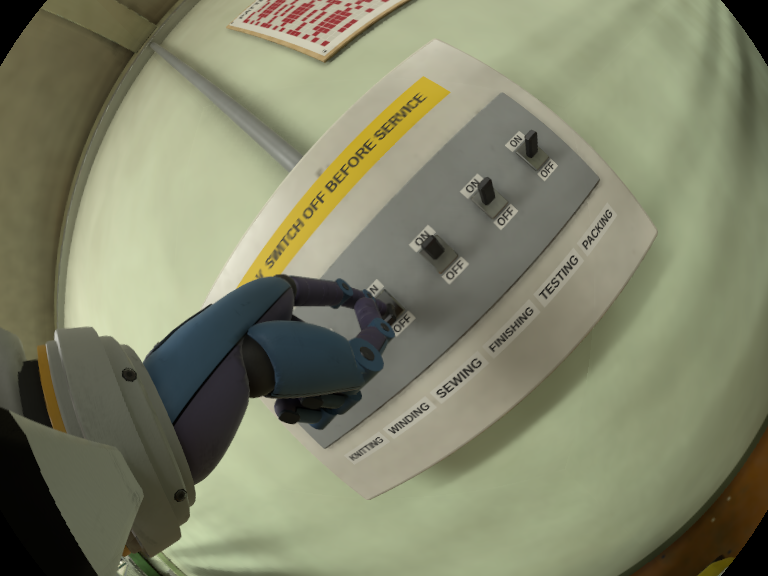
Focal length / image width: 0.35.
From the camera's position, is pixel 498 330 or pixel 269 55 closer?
pixel 498 330

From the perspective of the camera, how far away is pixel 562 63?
0.261m

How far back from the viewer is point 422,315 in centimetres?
24.6

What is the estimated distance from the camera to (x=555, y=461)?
0.997ft

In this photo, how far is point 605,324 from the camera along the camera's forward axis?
28.3 centimetres

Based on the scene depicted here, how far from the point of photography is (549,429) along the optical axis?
1.006 feet

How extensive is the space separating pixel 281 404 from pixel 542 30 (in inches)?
25.17

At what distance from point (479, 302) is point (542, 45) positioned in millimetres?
471

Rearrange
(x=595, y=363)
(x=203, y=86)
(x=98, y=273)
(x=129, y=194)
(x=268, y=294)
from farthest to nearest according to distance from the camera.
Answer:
(x=98, y=273)
(x=129, y=194)
(x=203, y=86)
(x=595, y=363)
(x=268, y=294)

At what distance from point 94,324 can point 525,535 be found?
1576mm

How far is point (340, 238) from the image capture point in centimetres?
26.5

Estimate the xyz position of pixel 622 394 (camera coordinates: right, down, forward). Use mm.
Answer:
(373, 166, 275)

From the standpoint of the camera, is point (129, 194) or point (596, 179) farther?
point (129, 194)

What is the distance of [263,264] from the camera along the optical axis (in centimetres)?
28.7

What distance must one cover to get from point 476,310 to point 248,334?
0.201 m

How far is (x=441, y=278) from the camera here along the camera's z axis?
0.240 meters

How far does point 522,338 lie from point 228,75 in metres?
0.753

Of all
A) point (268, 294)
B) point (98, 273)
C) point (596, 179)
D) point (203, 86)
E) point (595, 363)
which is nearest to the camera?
point (268, 294)

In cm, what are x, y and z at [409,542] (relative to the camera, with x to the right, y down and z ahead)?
(5.2, 52.1, 36.9)

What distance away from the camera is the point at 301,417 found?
0.118 meters

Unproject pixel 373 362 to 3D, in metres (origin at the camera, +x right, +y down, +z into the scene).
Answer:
(-0.005, 0.034, 0.120)

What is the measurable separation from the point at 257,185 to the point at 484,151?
353mm
